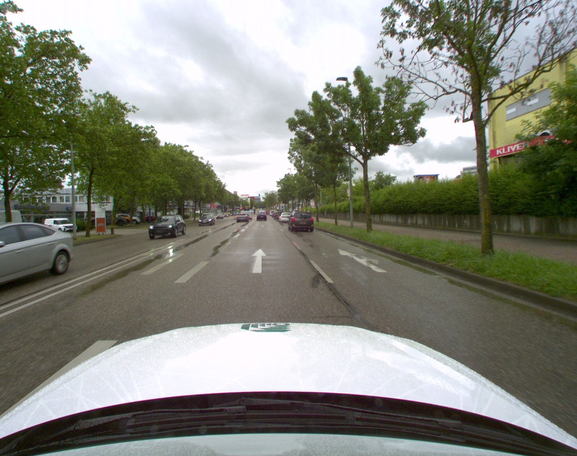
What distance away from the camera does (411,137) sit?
54.0 ft

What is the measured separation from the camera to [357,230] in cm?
1795

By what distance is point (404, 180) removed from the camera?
27.2m

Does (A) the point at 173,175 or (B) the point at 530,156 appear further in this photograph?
(A) the point at 173,175

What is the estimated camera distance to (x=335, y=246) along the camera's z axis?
13241 millimetres

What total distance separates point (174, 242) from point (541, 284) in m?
14.7

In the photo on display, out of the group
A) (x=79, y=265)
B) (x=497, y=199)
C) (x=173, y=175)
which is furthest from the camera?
(x=173, y=175)

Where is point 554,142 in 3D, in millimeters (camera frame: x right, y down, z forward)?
(9395, -3044, 11405)

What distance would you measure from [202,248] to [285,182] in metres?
37.6

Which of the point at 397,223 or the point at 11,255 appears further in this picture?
the point at 397,223

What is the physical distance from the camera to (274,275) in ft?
24.5

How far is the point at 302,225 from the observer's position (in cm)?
2327

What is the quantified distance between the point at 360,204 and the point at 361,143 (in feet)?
64.8

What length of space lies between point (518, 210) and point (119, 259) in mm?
16538

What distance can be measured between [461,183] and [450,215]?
7.31ft

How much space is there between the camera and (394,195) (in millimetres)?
25624

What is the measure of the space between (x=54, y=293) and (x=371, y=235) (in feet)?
42.2

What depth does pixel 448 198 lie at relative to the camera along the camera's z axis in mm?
18592

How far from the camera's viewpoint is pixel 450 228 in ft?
63.4

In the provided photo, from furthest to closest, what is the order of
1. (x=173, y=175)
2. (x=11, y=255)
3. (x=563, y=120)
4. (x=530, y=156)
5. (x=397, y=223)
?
(x=173, y=175) > (x=397, y=223) > (x=530, y=156) > (x=563, y=120) > (x=11, y=255)

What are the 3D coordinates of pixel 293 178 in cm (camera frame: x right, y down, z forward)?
(61, -813, 4957)

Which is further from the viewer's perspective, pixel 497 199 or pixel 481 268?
pixel 497 199

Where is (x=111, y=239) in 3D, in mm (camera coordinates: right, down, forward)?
(-13253, 874, 21263)
